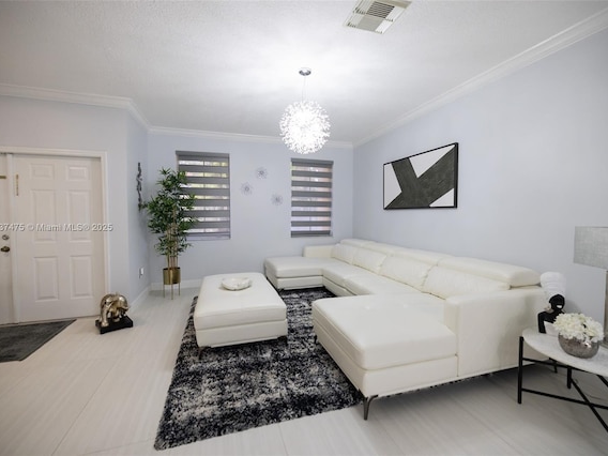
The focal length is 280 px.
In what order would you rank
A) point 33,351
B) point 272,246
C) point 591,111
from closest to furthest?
point 591,111 < point 33,351 < point 272,246

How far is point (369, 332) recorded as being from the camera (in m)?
1.89

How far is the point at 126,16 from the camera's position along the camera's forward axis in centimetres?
209

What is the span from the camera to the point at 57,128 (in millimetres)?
3479

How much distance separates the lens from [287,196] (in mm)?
5417

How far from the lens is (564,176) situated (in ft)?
7.19

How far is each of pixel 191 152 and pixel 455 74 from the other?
13.4ft

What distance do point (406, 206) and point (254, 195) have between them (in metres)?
2.68

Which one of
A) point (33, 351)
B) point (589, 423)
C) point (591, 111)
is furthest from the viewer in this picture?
point (33, 351)

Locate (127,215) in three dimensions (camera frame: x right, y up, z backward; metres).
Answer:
(-2.25, 0.16, -3.78)

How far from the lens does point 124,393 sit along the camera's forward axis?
2.11 metres

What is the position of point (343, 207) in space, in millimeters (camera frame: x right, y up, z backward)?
(819, 429, -5813)

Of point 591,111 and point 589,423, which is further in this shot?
point 591,111

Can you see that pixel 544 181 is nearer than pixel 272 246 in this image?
Yes

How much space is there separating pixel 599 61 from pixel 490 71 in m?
0.87

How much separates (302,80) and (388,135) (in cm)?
208

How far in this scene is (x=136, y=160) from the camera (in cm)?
416

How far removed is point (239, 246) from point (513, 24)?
4.59 m

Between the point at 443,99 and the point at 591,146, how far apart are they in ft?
5.44

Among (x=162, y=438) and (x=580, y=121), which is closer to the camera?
(x=162, y=438)

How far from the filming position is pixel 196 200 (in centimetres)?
505

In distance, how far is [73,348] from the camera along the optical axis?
284 centimetres

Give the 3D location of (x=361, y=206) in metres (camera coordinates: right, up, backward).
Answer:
(1.13, 0.43, -5.51)
